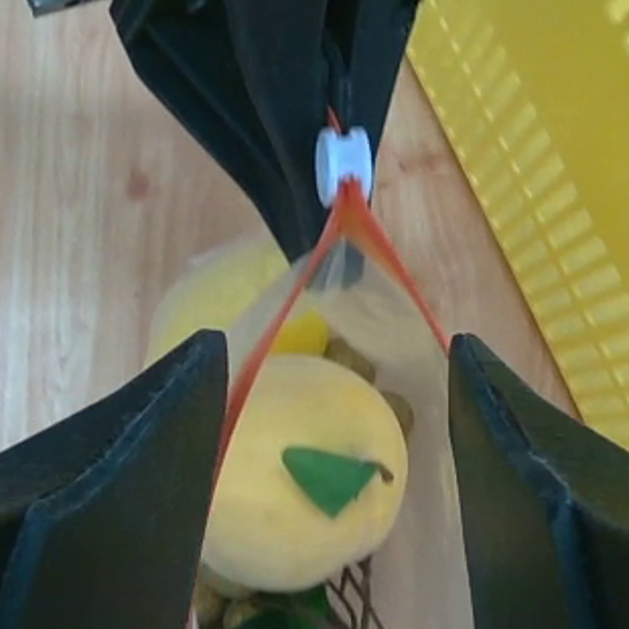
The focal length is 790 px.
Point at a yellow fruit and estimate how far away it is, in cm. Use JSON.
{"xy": [268, 540], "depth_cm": 23.2}
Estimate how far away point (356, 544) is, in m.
0.239
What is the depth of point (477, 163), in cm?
45.8
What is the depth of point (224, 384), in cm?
14.4
